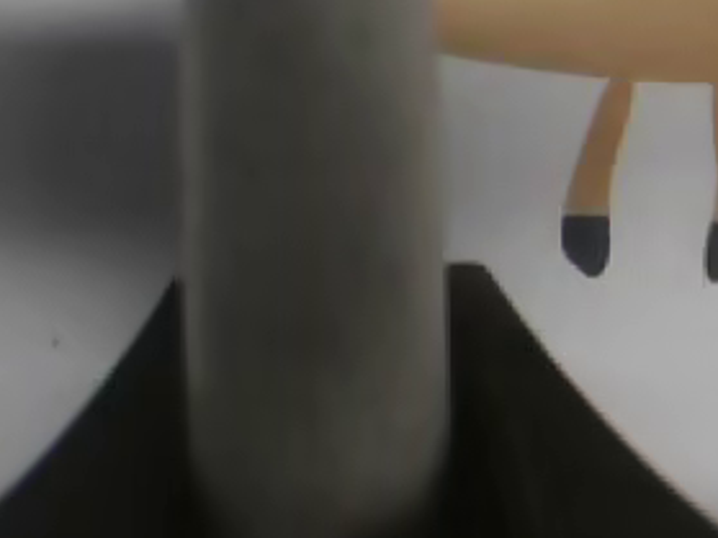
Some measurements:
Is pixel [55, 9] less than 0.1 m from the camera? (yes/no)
no
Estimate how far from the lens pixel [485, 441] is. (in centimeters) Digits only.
9
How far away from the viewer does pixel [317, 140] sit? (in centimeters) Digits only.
9
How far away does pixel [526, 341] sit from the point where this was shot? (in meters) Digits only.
0.11
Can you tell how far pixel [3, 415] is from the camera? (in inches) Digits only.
6
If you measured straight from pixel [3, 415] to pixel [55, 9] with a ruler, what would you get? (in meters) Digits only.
0.05
